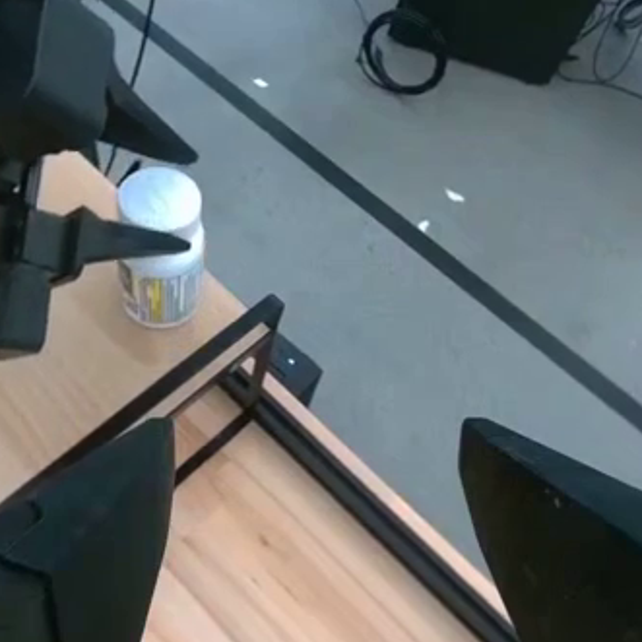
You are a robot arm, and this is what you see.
tcp to the white cap @ 158,194 along the approach axis, how far
(in metres) Return JSON.
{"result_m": 0.236}
lateral offset of the white cap @ 158,194 from the gripper fingers (metres)? Return JSON. Count left as positive.
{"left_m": 0.067}
What up/down adjustment of the end effector, in its own frame, centers it on the white cap @ 158,194 (metres)? Return JSON. Use signs: + is up.
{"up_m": 0.008}
